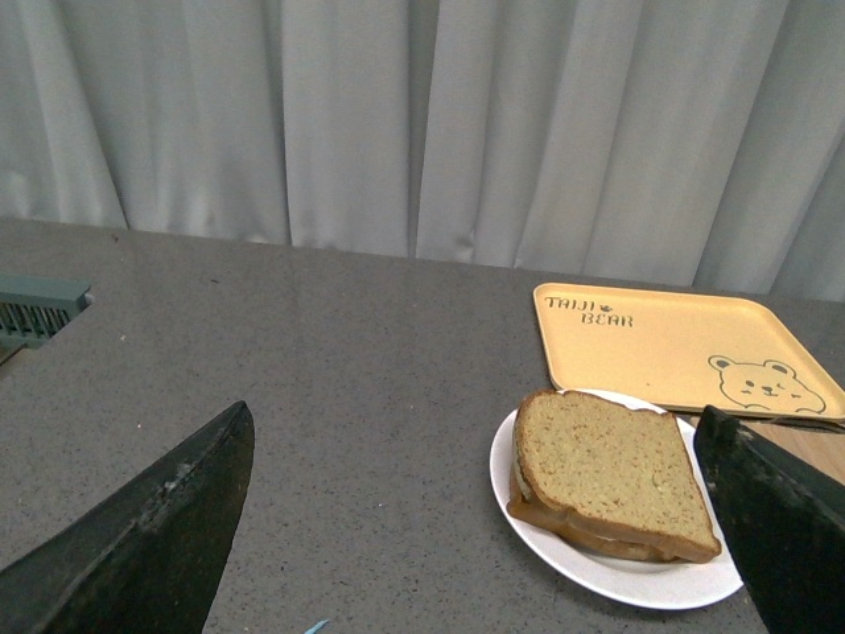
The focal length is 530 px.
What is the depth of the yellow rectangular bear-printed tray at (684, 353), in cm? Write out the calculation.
Physical size ≈ 31.4 cm
Edges: (543, 339), (819, 364)
Apparent size = √((819 − 543)² + (364 − 339)²) = 277 px
Depth = focal length × physical size / apparent size = 530 × 31.4 / 277 = 60.1 cm
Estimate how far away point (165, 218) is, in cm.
79.1
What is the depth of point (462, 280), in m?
0.726
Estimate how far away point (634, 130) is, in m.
0.640
